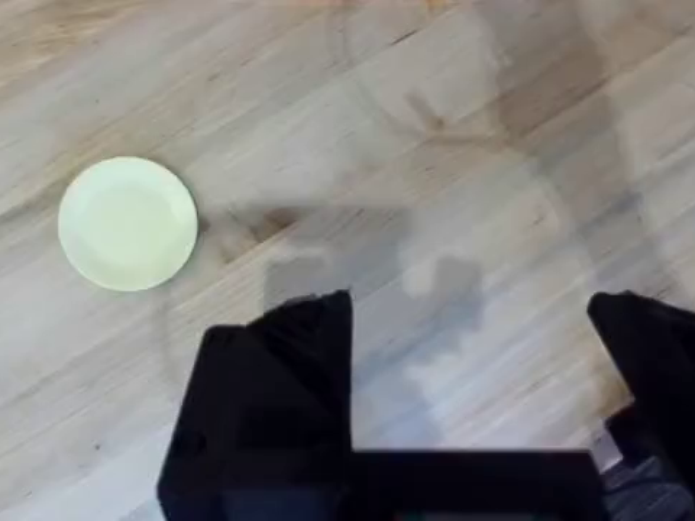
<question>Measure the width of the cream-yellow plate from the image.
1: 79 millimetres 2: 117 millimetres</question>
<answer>2: 117 millimetres</answer>
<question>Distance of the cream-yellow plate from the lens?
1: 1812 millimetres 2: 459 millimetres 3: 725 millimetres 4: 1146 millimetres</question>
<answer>2: 459 millimetres</answer>
